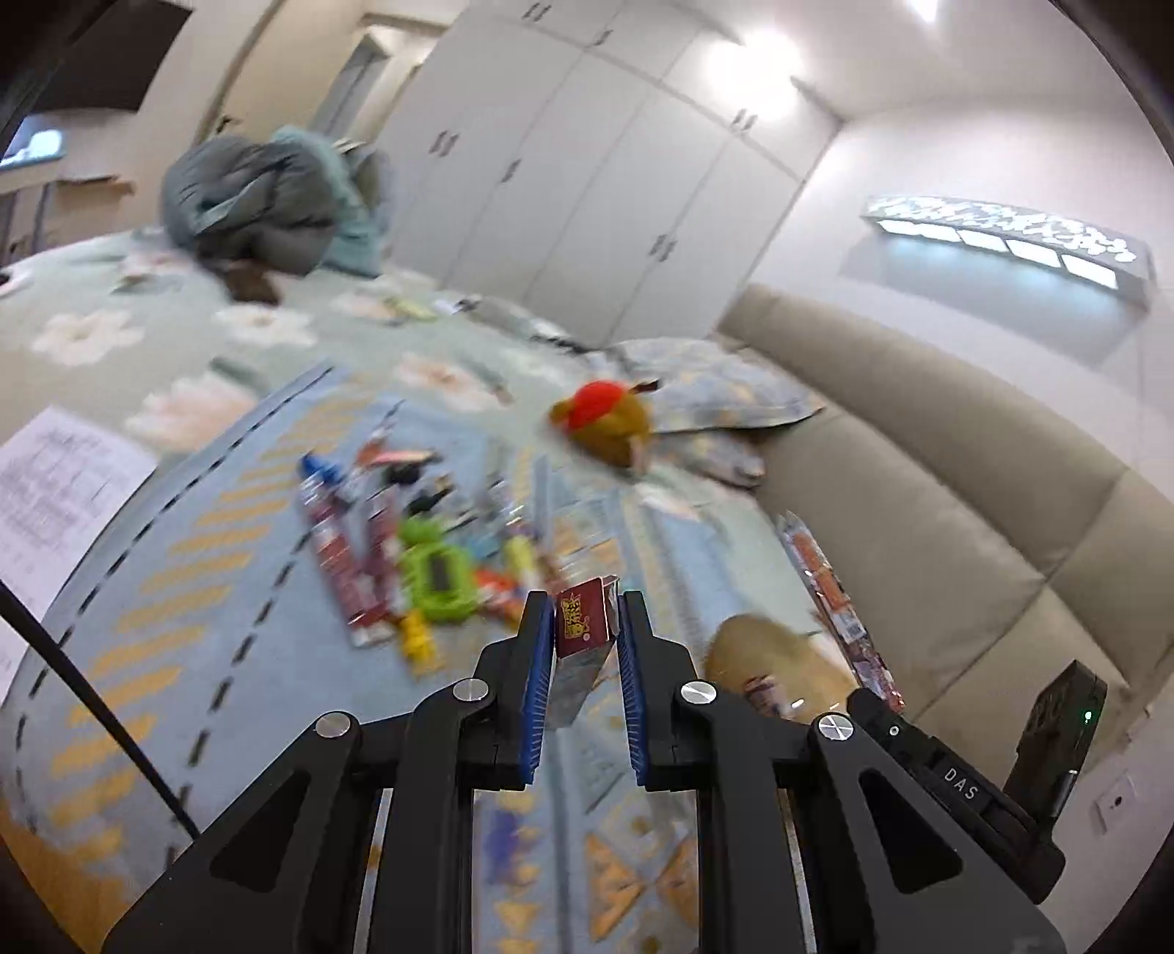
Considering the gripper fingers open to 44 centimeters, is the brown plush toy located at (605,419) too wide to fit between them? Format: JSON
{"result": false}

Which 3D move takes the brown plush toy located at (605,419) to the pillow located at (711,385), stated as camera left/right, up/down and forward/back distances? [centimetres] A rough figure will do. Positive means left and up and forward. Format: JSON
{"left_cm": -28, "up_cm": 14, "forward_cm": 30}

